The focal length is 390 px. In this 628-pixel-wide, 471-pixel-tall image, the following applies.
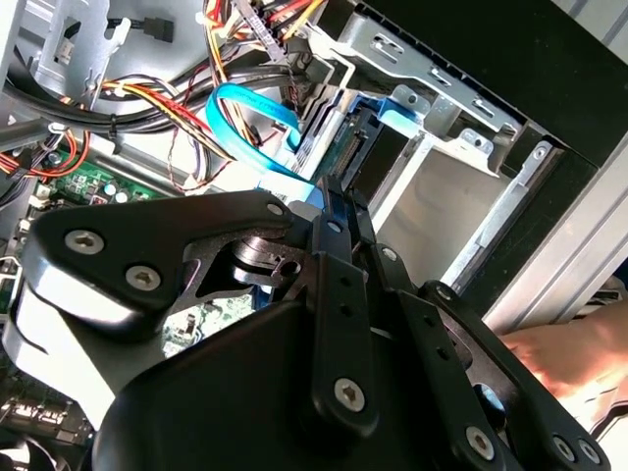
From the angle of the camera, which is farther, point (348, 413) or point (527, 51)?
point (527, 51)

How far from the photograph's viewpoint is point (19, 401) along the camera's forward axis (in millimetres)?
344

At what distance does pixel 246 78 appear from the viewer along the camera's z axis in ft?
0.724

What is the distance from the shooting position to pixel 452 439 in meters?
0.064

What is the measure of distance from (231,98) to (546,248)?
1.123 ft

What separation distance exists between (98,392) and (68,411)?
37.1cm

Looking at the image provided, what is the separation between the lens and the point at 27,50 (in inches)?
10.01

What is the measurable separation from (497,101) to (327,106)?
85 mm

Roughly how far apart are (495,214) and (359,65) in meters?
0.087

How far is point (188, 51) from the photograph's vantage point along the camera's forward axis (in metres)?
0.274

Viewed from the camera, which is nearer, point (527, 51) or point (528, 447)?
point (528, 447)

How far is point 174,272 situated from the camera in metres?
0.076

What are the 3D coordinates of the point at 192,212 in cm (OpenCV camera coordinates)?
(-2.9, -0.5, 9.4)

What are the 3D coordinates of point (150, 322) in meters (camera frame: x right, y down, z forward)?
(-0.029, 0.016, 0.069)

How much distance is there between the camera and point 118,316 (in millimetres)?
67

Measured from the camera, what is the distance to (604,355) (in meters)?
0.376

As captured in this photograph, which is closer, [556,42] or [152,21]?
[556,42]

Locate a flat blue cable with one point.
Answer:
(222, 120)
